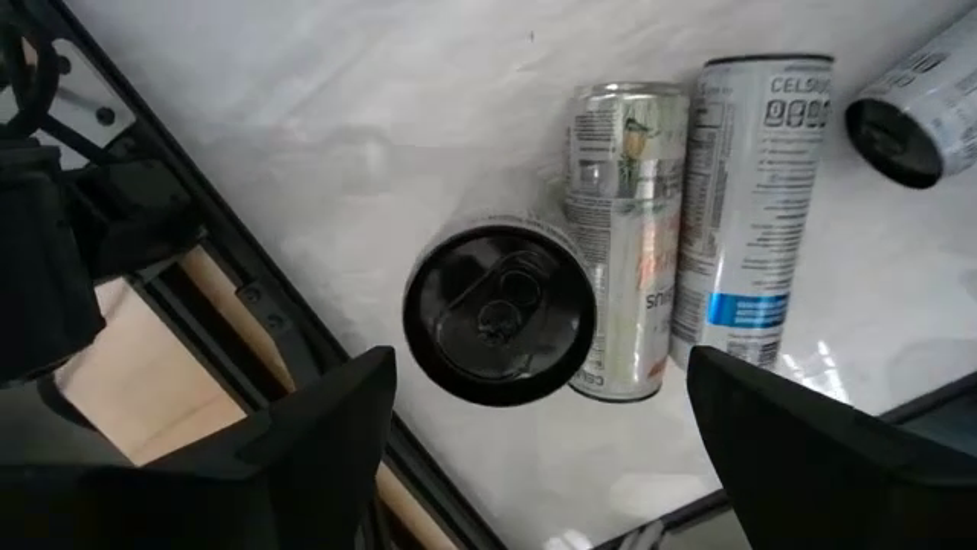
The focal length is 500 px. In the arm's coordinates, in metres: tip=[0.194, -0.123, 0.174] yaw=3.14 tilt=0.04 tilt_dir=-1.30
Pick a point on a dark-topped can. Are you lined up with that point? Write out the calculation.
Dark-topped can: at (501, 313)
Where the gripper would land: (531, 318)
Gap right in the picture ~ -0.008 m
Gap up in the picture ~ 0.002 m
Picture right, in the arm's axes = (cos(yaw), sin(yaw)) = (cos(3.14), sin(3.14)) = (-1.000, 0.002)
Picture up, in the arm's axes = (-sin(yaw), cos(yaw)) = (-0.002, -1.000)
Move = gap right * picture right + gap up * picture up = -0.008 * (-1.000, 0.002) + 0.002 * (-0.002, -1.000) = (0.008, -0.002) m
Target = tip + move = (0.194, -0.123) + (0.008, -0.002) = (0.202, -0.125) m
Length of the move = sqrt(0.008**2 + (-0.002)**2) = 0.008 m
Lined up (within 0.02 m)? 0.008 < 0.02, so yes
